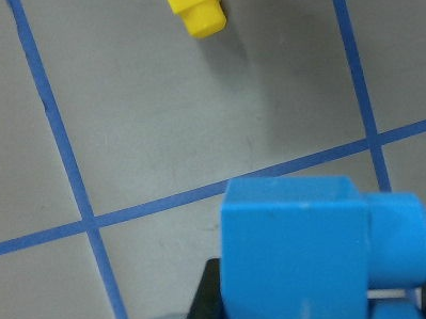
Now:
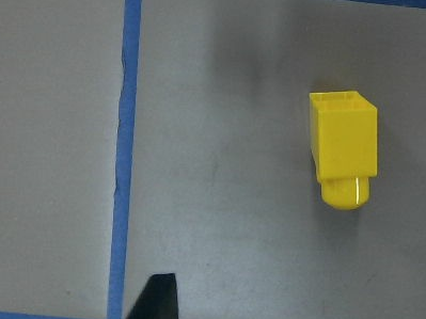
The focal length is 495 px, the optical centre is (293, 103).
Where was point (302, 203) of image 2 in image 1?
[197, 63]
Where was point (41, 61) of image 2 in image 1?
out of view
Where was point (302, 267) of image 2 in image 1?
[219, 116]
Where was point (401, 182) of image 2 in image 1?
[269, 16]
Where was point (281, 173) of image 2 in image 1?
[170, 45]
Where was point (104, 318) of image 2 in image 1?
[79, 218]
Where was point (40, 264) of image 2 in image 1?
[10, 191]
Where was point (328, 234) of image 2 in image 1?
[228, 81]
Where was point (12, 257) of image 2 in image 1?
out of view
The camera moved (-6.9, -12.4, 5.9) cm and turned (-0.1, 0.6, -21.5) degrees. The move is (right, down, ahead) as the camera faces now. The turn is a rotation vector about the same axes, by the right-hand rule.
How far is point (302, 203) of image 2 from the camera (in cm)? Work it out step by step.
Same point in image 1: (197, 63)
Lens distortion: small
Without the rotation = (197, 63) rotated by (0.1, -0.6, 21.5) degrees = (213, 29)
Disparity in y = 29 − 203 = -174 px
Pixels from centre = 29 − 103 = -74 px
Depth = (focal length × move down − pixels from centre × move ahead) ÷ disparity = (495 × (-12.4) − (-74) × 5.9) ÷ (-174) = (-6138 − (-436.6)) ÷ (-174) = -5701.4 ÷ (-174) = 32.8 cm
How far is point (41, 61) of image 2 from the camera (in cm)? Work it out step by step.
Same point in image 1: out of view, so can't triangulate
Estimated depth ≈ 30.6 cm
